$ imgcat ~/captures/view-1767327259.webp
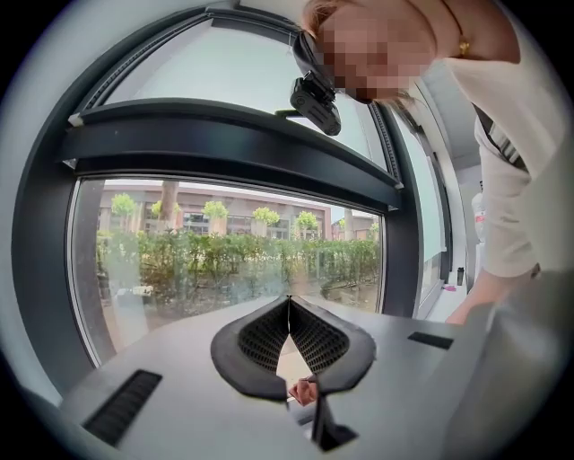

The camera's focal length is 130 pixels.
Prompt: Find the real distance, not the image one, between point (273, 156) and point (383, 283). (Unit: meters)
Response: roughly 0.533 meters

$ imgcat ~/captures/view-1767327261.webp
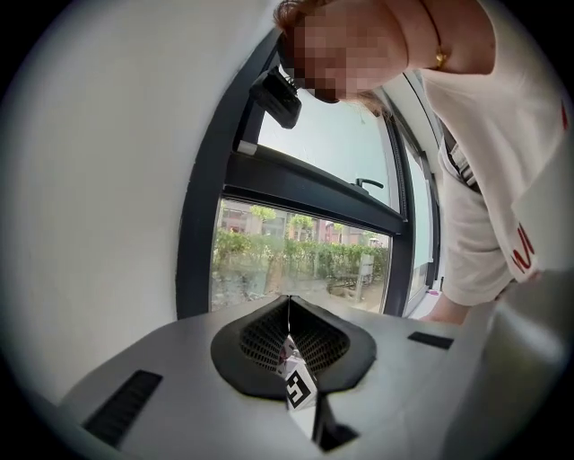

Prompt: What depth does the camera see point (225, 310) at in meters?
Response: roughly 0.075 meters

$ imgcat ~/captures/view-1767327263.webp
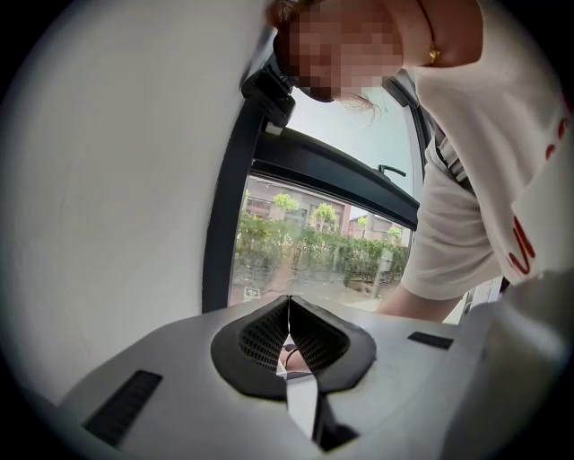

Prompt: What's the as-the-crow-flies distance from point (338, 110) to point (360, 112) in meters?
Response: roughly 0.136 meters

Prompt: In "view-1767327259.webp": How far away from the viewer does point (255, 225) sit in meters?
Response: roughly 0.271 meters

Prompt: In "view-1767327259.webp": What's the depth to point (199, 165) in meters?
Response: roughly 0.182 meters

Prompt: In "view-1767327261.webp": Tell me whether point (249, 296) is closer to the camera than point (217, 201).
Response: no

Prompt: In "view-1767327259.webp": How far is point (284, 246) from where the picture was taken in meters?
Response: roughly 0.296 meters

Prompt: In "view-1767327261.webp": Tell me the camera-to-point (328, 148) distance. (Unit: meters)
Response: roughly 0.434 meters

